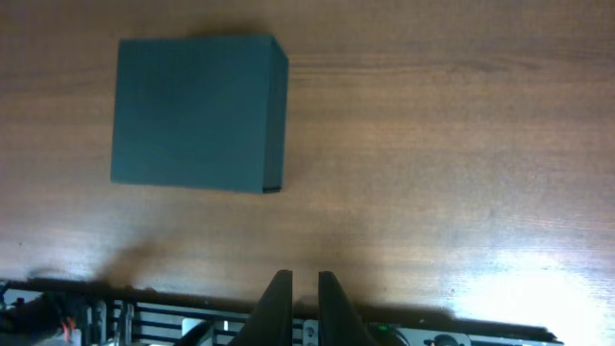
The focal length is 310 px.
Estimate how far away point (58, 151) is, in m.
0.51
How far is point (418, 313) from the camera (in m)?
0.40
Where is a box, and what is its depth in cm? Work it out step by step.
Pixel: (199, 121)
Endpoints: (196, 186), (203, 38)
Size in pixels = sqrt((203 - 196)^2 + (186 - 38)^2) = 148 px
True size ≈ 17.8 cm
Depth = focal length * true size / size in pixels = 310 * 17.8 / 148 = 37.3 cm
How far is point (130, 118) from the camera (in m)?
0.39
